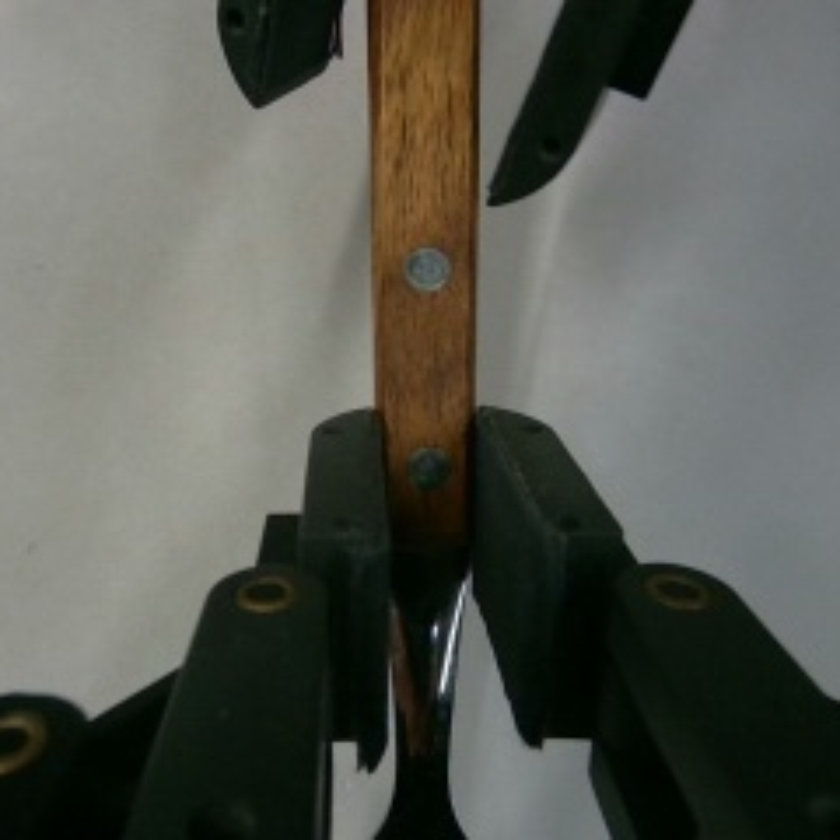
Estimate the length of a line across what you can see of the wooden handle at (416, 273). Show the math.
Real size ≈ 1.2 cm
Endpoints: (376, 273), (474, 273)
Size in pixels = 474 − 376 = 98 px
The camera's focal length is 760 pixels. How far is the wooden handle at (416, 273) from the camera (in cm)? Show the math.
Depth = focal length × real size ÷ size in pixels = 760 × 1.2 ÷ 98 = 9.3 cm
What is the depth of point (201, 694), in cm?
5.4
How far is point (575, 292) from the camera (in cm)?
14.7
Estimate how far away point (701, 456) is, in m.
0.137
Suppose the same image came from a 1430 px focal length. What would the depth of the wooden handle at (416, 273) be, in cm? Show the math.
Depth = focal length × real size ÷ size in pixels = 1430 × 1.2 ÷ 98 = 17.5 cm
